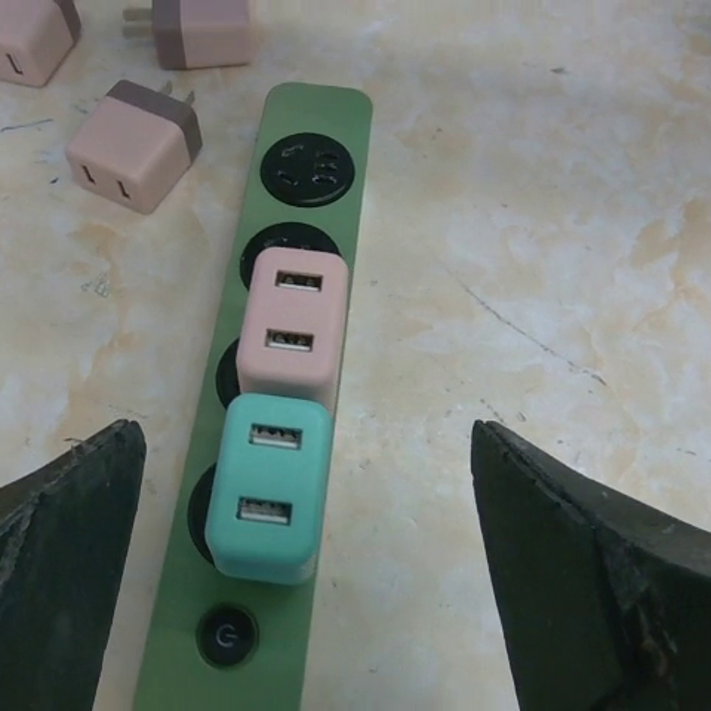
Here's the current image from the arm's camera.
<question>How far do the fingertips need to slide left or right to match up with the teal USB plug? (Unit: inches) Tell me briefly.</question>
<answer>0.4 inches left.</answer>
<question>Tell me how far the end effector's fingertips are from the round socket at pixel (305, 163). (Unit: inches) Tell me briefly.</question>
<answer>5.5 inches.</answer>
<question>Could you estimate how far the teal USB plug is from the camera? (Unit: inches) Answer in a sentence.</question>
<answer>It's 5.8 inches away.</answer>
